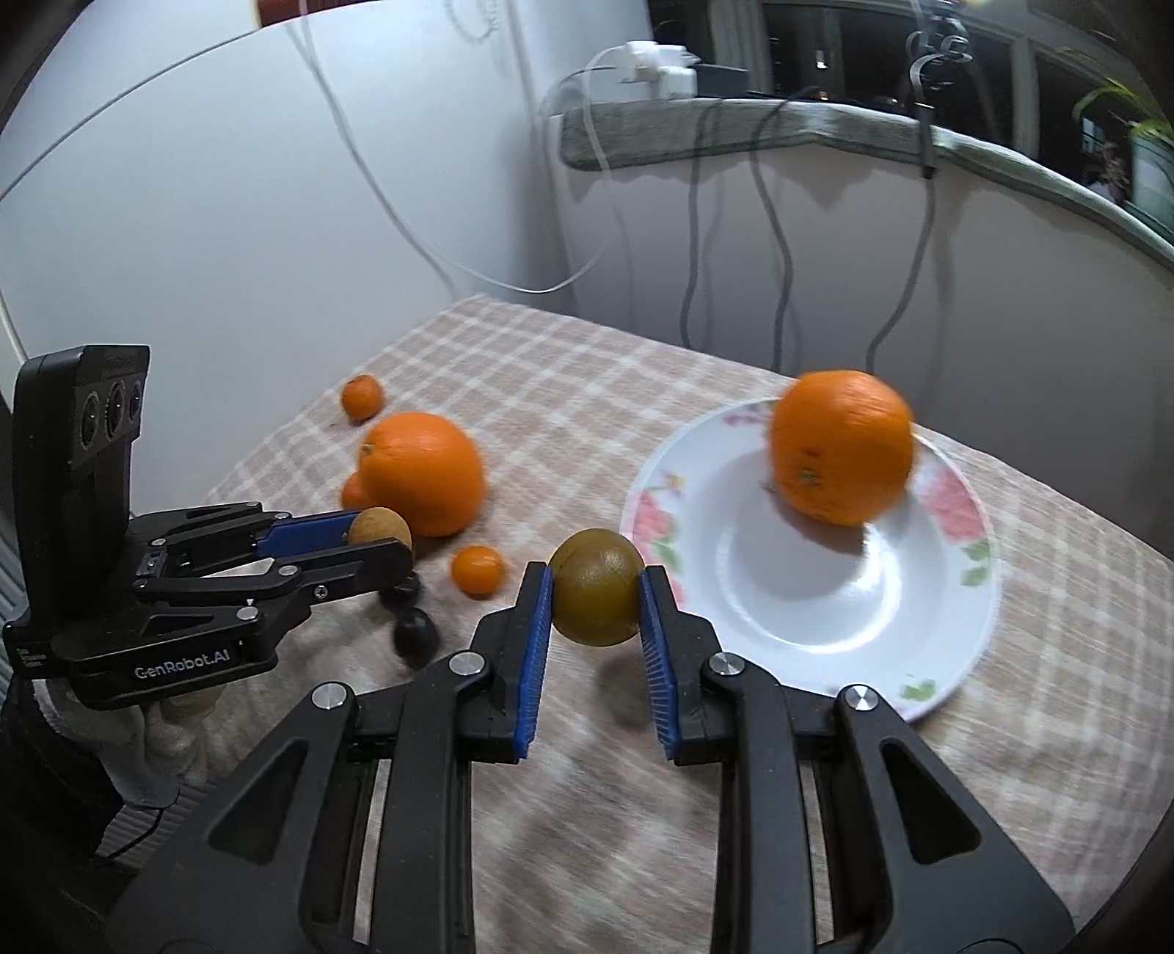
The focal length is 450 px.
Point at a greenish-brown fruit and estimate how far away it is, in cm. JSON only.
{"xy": [596, 586], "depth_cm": 11.6}
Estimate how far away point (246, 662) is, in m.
0.092
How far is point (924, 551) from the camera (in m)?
0.172
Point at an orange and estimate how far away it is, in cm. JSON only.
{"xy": [839, 453], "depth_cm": 16.5}
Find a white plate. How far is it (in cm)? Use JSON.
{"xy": [946, 646], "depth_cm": 12.9}
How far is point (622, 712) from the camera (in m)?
0.164
